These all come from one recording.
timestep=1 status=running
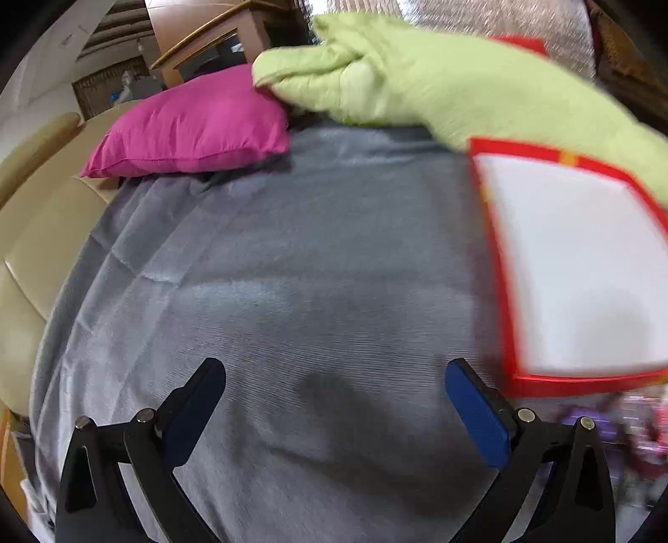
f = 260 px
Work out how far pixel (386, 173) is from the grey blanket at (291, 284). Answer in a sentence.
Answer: In the real scene, pixel (386, 173) and the grey blanket at (291, 284) are separated by 181 millimetres, point to point.
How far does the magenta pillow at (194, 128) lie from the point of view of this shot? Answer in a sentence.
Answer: The magenta pillow at (194, 128) sits 294 millimetres from the camera.
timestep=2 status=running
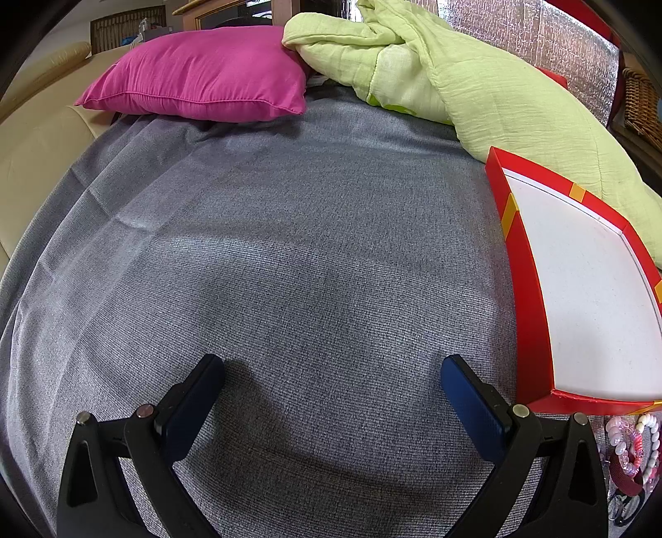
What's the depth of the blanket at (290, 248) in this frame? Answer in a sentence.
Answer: The estimated depth of the blanket at (290, 248) from the camera is 167 millimetres.
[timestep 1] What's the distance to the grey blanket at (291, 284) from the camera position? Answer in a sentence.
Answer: The range from the camera to the grey blanket at (291, 284) is 195 millimetres.
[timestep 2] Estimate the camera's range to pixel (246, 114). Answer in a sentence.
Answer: The depth of pixel (246, 114) is 263 millimetres.
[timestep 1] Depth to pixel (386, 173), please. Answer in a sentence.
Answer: By my estimate, pixel (386, 173) is 286 millimetres from the camera.
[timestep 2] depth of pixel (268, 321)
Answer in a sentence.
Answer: By my estimate, pixel (268, 321) is 137 millimetres from the camera.
